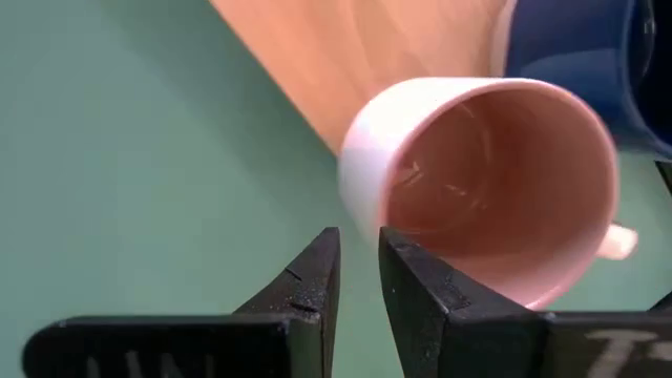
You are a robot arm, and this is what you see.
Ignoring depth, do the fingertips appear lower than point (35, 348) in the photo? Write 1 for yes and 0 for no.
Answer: 0.
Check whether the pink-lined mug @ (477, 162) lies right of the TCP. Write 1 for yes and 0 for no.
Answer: 1
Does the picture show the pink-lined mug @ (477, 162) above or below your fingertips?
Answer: Above.
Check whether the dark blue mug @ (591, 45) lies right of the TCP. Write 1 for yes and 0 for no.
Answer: 1
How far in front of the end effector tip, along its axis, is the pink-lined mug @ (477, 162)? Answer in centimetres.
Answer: 10.0 centimetres.
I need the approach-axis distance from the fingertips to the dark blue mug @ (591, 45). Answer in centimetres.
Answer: 6.0 centimetres.
